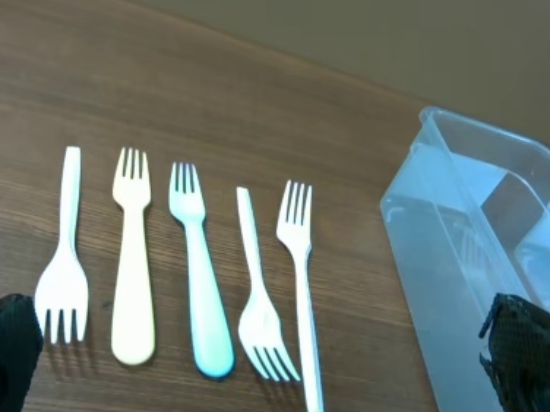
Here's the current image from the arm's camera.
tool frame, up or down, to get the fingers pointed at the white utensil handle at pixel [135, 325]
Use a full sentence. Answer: For pointing at the white utensil handle at pixel [135, 325], the required vertical shift in gripper coordinates is down.
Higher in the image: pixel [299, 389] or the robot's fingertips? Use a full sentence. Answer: The robot's fingertips are higher in the image.
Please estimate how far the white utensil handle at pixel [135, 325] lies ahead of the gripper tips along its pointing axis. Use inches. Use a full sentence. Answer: The white utensil handle at pixel [135, 325] lies ahead of the gripper tips, along the gripper axis, by 4.6 inches.
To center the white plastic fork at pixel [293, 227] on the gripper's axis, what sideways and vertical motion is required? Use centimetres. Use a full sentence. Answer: The sideways and vertical offset from the gripper's axis to the white plastic fork at pixel [293, 227] is 1.9 centimetres to the right and 13.8 centimetres down.
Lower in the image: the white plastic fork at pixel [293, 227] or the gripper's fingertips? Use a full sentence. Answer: In the image, the gripper's fingertips appear lower than the white plastic fork at pixel [293, 227].
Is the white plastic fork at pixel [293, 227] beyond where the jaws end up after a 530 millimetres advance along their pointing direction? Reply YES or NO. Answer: NO.
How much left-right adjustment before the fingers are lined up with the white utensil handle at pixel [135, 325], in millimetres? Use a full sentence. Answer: To be in line with the white utensil handle at pixel [135, 325], the fingertips should slide 71 millimetres to the left.
